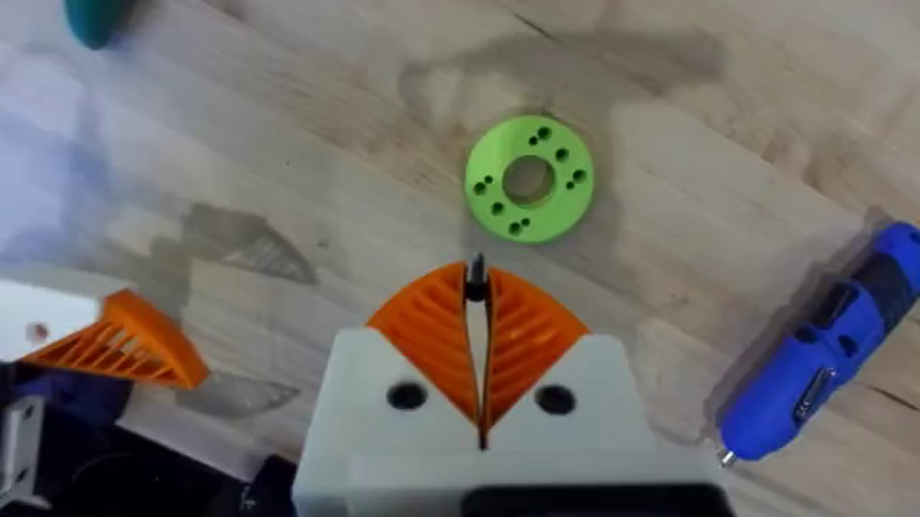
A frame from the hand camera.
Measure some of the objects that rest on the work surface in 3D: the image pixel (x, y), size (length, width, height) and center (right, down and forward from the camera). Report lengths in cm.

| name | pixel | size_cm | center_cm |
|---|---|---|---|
| lime green round disc | [569, 196] | [8.6, 8.4, 2.1] | [4.8, -5.6, 36.6] |

